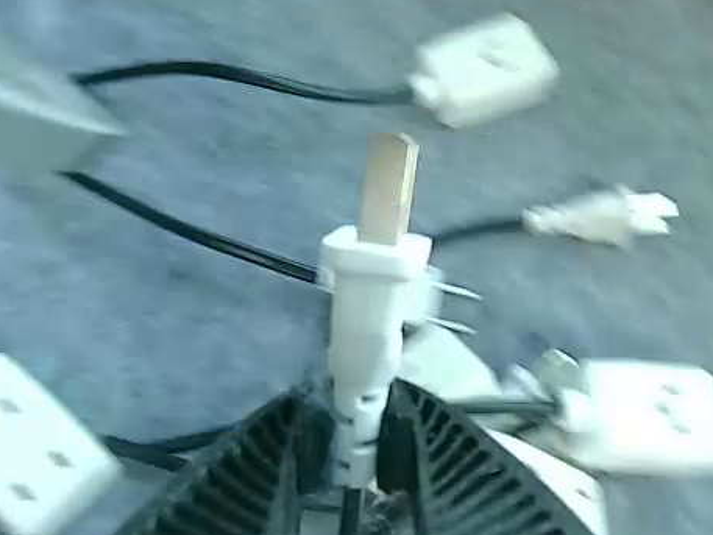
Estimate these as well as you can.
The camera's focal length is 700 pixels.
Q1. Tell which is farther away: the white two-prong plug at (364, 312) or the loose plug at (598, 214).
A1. The loose plug

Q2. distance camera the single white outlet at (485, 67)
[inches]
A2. 11.0 inches

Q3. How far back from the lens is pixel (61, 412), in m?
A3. 0.216 meters

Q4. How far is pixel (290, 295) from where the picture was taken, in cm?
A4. 24.8 centimeters

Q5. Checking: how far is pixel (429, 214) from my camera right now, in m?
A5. 0.264 meters

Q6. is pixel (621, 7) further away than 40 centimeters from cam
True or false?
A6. False

